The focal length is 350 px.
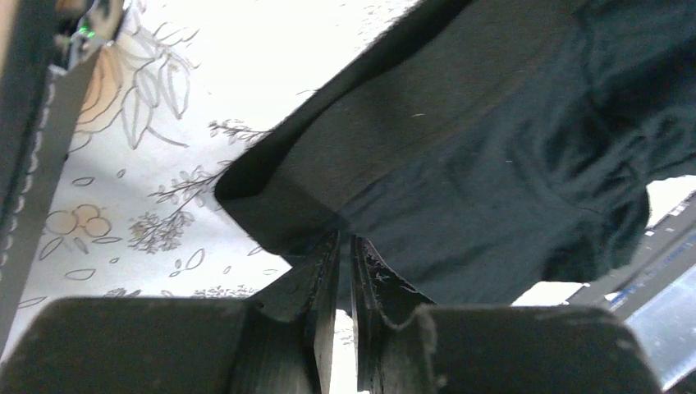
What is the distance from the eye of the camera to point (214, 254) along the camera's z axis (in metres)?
0.144

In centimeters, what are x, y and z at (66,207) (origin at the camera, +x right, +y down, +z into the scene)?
(-9.3, 0.2, 11.4)

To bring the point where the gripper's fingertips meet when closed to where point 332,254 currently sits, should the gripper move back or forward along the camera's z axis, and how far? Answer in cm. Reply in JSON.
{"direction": "back", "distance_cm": 2.6}

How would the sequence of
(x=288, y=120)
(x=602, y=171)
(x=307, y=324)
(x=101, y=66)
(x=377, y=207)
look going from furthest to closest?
(x=602, y=171), (x=377, y=207), (x=288, y=120), (x=101, y=66), (x=307, y=324)

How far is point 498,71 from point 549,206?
3.89 inches

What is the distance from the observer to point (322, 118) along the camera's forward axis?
0.424 ft

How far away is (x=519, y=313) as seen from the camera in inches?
1.31

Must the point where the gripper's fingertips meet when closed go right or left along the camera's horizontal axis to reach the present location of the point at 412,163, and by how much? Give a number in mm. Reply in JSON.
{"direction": "right", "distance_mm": 29}

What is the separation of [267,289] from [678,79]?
0.210 m

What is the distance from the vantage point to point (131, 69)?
101mm

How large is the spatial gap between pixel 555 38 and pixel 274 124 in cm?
11.8

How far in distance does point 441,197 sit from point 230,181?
0.321 feet

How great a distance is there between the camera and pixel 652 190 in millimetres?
244

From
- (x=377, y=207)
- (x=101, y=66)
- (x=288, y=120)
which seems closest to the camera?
(x=101, y=66)

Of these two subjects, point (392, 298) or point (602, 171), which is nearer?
point (392, 298)

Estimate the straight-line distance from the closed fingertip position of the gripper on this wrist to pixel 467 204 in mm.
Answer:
70

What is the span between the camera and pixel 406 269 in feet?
0.626

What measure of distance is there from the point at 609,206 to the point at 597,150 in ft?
0.181

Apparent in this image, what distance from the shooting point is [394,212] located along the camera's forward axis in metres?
0.166

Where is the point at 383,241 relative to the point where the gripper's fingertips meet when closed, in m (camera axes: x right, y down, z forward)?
(0.019, 0.001, 0.024)

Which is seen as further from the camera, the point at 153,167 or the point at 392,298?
the point at 153,167

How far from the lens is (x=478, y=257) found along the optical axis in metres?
0.207

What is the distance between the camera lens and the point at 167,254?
0.447 ft

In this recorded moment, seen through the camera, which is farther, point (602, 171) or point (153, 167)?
point (602, 171)

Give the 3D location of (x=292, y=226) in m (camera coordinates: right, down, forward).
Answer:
(-0.024, 0.011, 0.147)

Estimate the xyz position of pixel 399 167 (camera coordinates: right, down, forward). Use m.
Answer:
(0.021, -0.014, 0.150)

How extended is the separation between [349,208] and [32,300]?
0.400 ft
